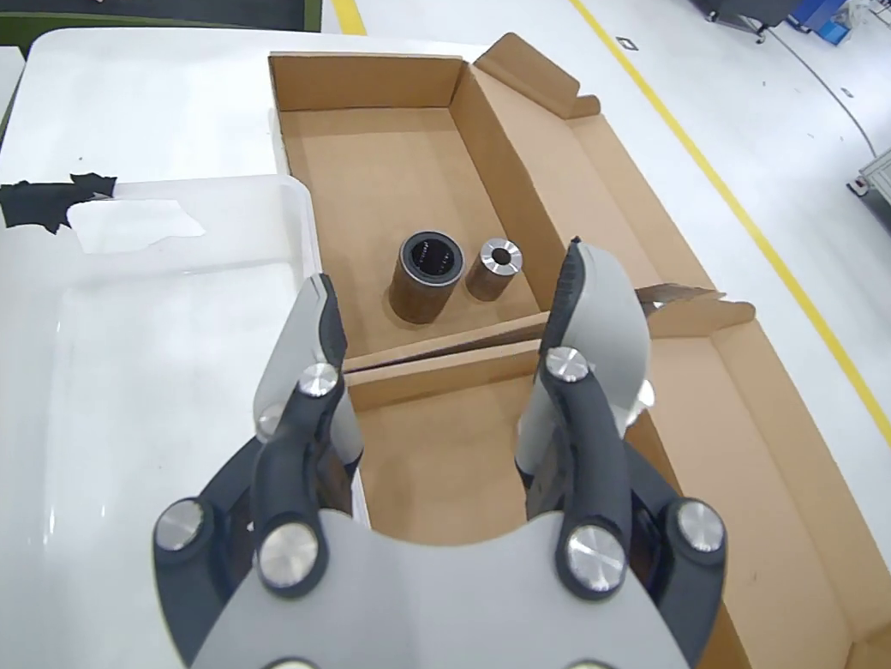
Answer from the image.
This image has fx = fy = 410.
To place the bored bushing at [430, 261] at the cardboard box at [811, 653], which direction across the image would it travel, left or right? -> right
Is a finger opening of 4 inches too small for the bored bushing? -> no
If someone slid the bored bushing over to the cardboard box at [811, 653], would it travel up or down in the frame? -> down
